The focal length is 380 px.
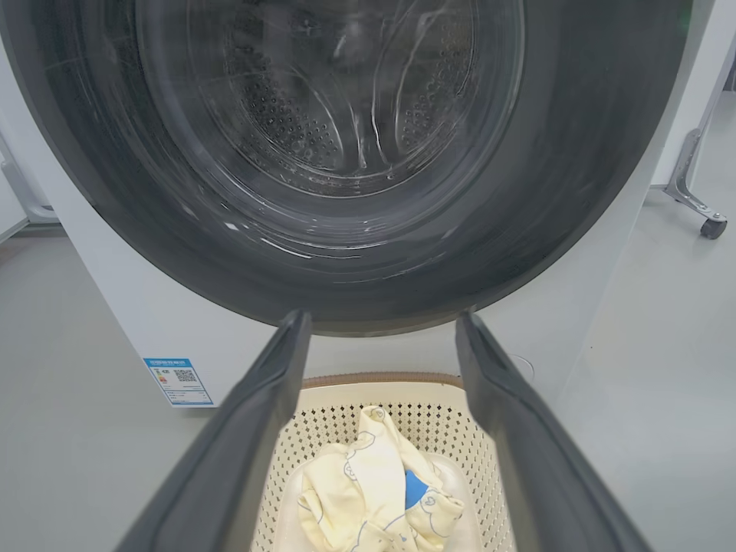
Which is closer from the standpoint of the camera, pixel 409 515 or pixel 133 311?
pixel 409 515

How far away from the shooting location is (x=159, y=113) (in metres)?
0.317

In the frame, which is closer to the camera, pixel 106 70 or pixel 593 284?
pixel 106 70

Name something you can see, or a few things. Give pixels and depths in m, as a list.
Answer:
- white front-loading washing machine [145,337]: 0.476 m
- metal leg [681,165]: 0.976 m
- black castor [713,227]: 0.890 m

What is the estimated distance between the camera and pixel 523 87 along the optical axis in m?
0.276

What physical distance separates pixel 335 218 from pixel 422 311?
13.0 cm

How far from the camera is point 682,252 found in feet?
2.820

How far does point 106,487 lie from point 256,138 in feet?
1.643

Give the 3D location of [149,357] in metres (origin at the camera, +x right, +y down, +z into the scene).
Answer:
(-0.284, 0.107, 0.500)

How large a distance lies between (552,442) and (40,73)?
0.394 meters

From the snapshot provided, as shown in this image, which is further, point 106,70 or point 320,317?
point 320,317

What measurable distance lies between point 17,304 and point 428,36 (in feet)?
3.385

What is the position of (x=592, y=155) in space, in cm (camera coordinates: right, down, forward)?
(17.0, -9.2, 27.6)

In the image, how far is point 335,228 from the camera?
1.280 feet

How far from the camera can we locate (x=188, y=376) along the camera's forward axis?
0.519m

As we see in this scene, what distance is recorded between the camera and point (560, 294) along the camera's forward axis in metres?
0.410

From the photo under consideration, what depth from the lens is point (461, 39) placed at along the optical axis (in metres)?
0.293

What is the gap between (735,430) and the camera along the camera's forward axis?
50.6 cm
